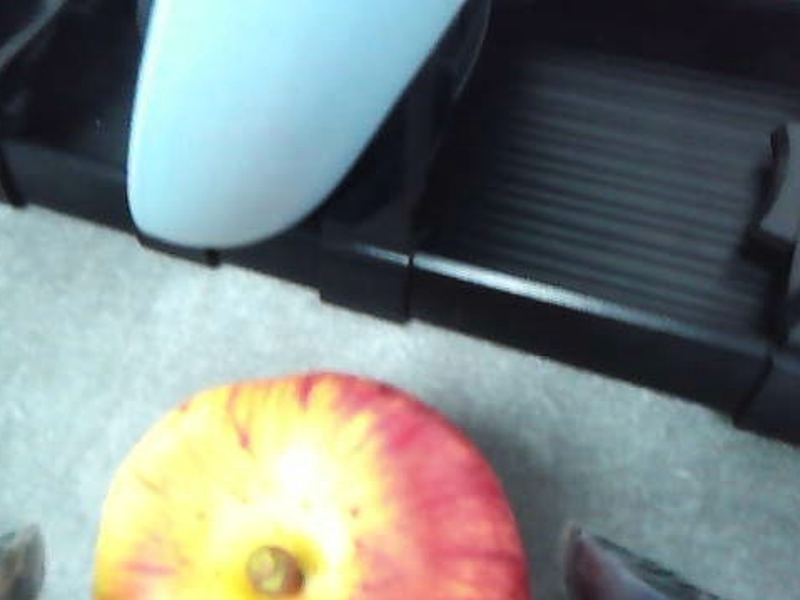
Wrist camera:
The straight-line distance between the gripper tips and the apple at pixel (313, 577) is 29 mm.
